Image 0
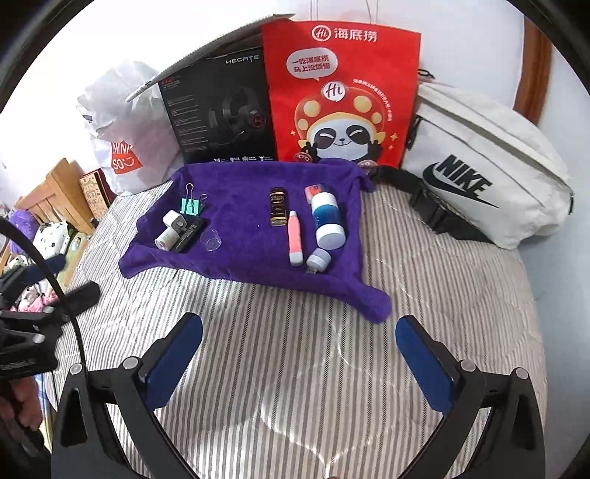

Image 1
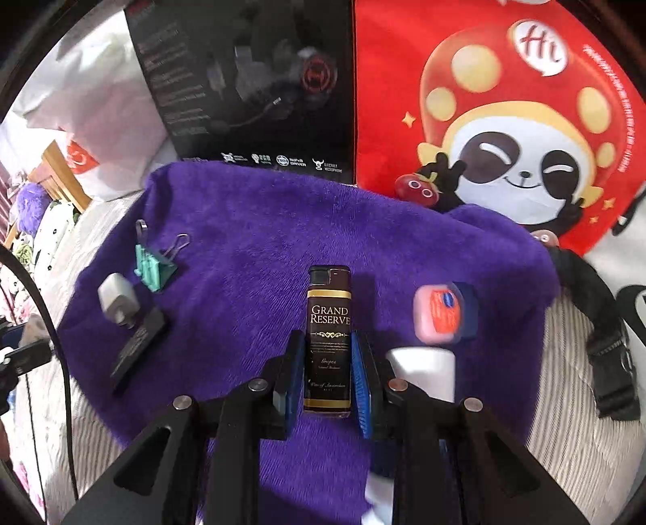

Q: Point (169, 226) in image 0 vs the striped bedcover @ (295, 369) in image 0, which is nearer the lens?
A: The striped bedcover @ (295, 369) in image 0 is closer to the camera.
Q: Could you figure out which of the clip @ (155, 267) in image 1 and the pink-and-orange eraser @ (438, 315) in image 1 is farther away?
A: The clip, I'd say.
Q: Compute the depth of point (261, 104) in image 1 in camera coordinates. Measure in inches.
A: 6.1 in, roughly.
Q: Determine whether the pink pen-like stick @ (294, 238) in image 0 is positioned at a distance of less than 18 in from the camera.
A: Yes
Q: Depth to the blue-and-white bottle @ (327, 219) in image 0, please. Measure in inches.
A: About 11.1 in.
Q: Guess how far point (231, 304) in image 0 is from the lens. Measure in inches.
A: Somewhere near 10.4 in.
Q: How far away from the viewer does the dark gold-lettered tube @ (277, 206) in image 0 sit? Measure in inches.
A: That's 13.1 in.
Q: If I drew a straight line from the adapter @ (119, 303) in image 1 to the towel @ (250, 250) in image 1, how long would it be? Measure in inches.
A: Approximately 4.4 in.
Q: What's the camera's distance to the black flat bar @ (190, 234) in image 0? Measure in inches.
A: About 12.3 in.
